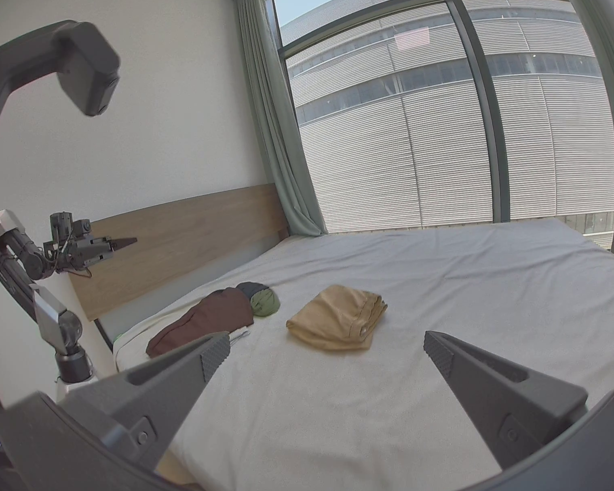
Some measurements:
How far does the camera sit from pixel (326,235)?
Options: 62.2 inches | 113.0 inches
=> 62.2 inches
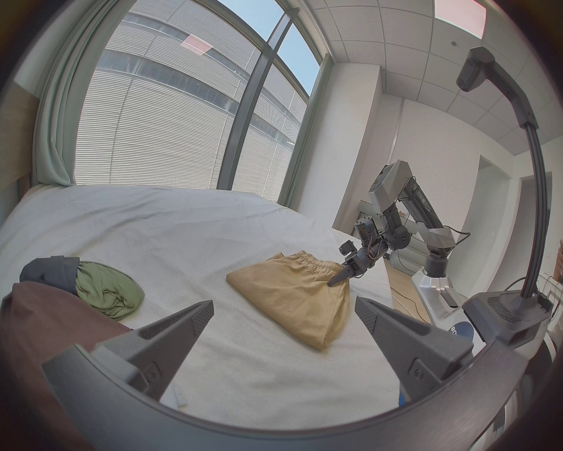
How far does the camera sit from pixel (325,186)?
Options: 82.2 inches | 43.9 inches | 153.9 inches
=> 82.2 inches
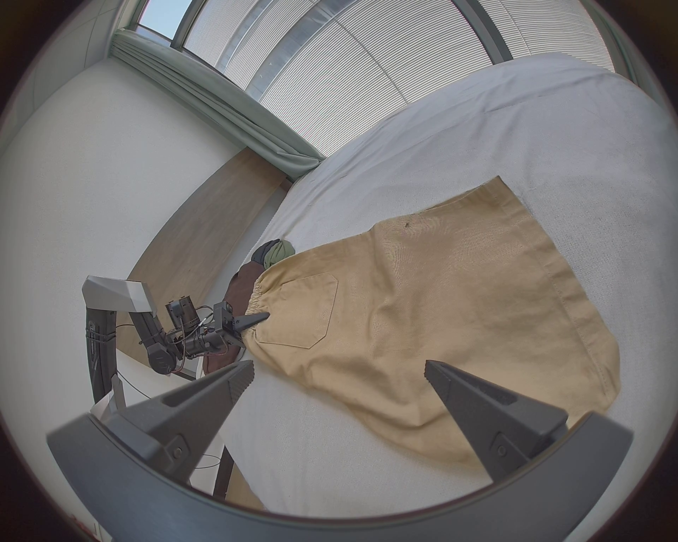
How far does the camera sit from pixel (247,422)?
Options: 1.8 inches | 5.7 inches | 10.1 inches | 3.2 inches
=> 10.1 inches
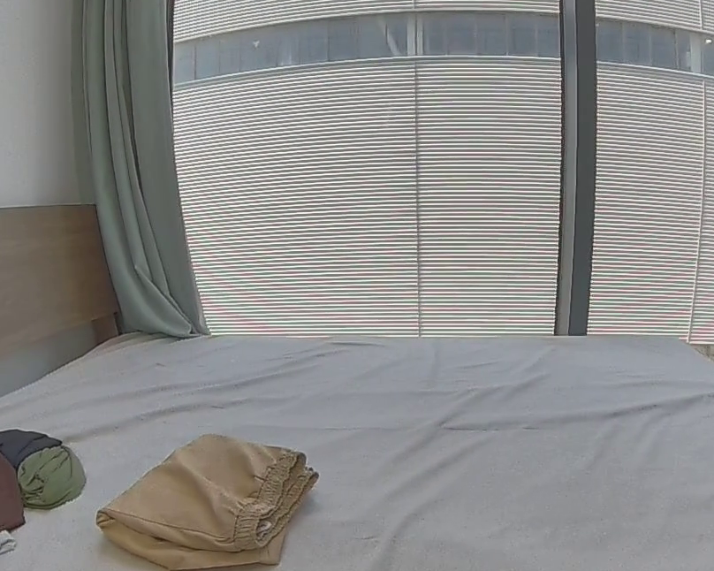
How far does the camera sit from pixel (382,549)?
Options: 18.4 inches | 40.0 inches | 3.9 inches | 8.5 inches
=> 18.4 inches
